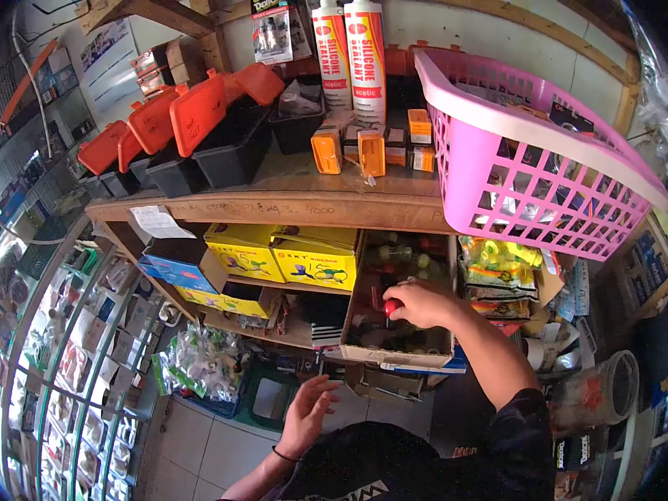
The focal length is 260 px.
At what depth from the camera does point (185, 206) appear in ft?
1.10

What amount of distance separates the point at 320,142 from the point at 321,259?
223 millimetres

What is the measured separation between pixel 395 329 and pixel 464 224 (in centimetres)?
26.2

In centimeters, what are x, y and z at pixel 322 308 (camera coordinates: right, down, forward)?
(-3.2, 16.2, 69.8)

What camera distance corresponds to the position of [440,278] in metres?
0.49

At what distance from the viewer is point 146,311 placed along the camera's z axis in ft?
3.52

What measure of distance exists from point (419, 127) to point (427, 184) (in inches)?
2.86

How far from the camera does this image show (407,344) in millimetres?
426

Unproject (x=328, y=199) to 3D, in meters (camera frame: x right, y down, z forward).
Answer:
(-0.007, -0.060, 0.298)

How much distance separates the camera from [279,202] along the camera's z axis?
0.31 meters

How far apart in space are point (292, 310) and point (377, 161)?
543 mm

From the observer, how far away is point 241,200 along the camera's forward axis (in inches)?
12.49

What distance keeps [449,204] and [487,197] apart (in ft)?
0.13

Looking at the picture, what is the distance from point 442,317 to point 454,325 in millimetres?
21

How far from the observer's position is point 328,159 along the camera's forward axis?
30.2 cm

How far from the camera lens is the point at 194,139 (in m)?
0.27

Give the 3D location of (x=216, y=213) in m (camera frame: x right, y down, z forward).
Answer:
(-0.166, -0.053, 0.336)

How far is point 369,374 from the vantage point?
105.3 centimetres
